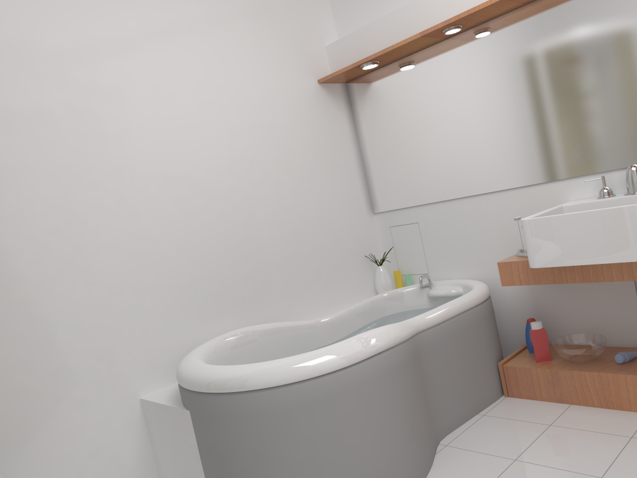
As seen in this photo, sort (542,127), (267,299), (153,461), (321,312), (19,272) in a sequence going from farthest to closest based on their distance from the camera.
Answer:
1. (321,312)
2. (267,299)
3. (542,127)
4. (153,461)
5. (19,272)

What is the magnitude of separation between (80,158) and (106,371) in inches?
37.3

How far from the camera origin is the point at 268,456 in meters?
1.98

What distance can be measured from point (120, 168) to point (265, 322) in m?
1.11

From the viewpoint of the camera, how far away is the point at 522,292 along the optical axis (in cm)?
307

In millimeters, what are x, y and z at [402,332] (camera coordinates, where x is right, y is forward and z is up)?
(351, 2295, -389)

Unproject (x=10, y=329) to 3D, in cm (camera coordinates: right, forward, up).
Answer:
(-122, 219, -36)

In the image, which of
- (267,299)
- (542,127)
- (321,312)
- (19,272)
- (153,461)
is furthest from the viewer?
(321,312)

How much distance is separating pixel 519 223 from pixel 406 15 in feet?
4.30

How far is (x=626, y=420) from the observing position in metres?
2.36

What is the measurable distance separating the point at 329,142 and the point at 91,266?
169cm

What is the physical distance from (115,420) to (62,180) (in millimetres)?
1072

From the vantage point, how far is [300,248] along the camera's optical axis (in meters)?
3.25

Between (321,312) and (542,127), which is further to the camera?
(321,312)

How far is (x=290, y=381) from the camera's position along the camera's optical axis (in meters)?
1.95

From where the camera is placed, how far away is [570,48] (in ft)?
8.64

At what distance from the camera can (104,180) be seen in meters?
2.51

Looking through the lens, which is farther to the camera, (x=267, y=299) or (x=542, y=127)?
(x=267, y=299)

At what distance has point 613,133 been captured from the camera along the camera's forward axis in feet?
8.44

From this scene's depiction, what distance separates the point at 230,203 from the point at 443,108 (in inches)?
52.7

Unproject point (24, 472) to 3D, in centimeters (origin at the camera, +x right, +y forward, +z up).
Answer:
(-116, 217, -92)

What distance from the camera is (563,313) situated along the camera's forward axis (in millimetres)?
2924

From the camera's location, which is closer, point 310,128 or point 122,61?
point 122,61
